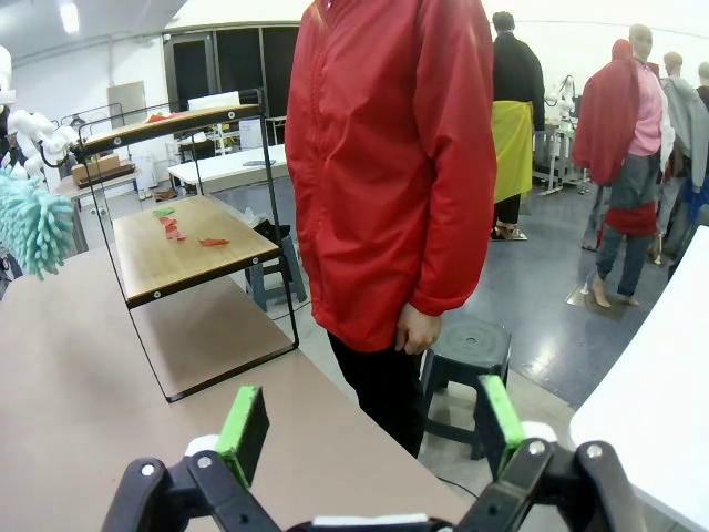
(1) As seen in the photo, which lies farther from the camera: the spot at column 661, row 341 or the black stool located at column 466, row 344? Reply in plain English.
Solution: In terms of distance to the camera, between the spot at column 661, row 341 and the black stool located at column 466, row 344 the larger belongs to the black stool located at column 466, row 344.
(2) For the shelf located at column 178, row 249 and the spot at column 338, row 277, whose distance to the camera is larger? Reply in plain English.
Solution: Depth comparison of the shelf located at column 178, row 249 and the spot at column 338, row 277: the farther is the spot at column 338, row 277.
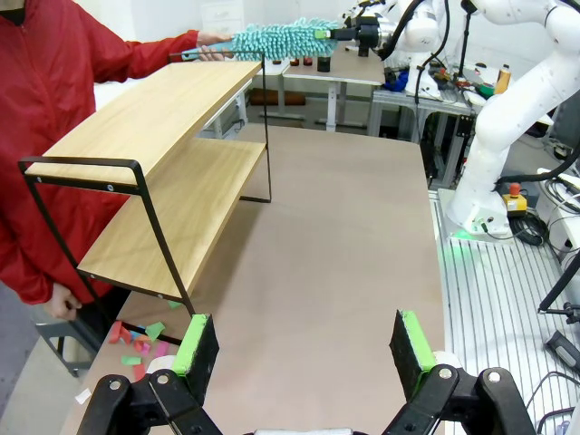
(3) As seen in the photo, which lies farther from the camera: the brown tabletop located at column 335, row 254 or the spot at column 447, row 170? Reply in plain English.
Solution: In terms of distance to the camera, between the brown tabletop located at column 335, row 254 and the spot at column 447, row 170 the larger belongs to the spot at column 447, row 170.
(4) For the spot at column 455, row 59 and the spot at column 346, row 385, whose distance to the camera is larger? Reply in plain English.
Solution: Depth comparison of the spot at column 455, row 59 and the spot at column 346, row 385: the farther is the spot at column 455, row 59.
